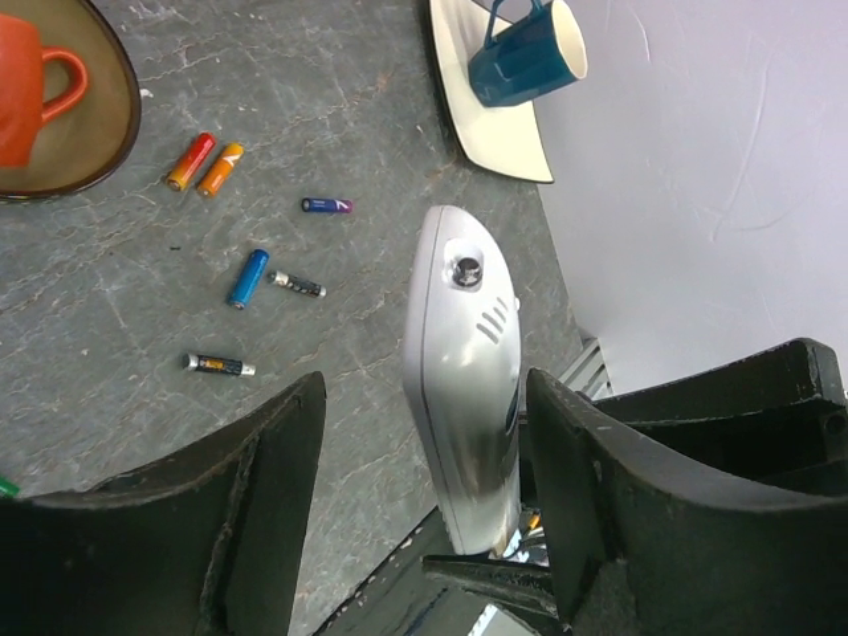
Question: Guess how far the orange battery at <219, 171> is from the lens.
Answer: About 32.3cm.

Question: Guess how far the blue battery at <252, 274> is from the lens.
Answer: About 33.1cm.

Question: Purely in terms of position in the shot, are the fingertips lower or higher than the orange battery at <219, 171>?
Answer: Lower.

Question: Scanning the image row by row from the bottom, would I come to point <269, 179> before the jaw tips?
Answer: No.

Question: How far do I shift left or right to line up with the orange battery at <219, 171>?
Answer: Left by 12.9cm.

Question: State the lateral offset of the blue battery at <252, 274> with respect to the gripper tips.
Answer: Left by 11.1cm.

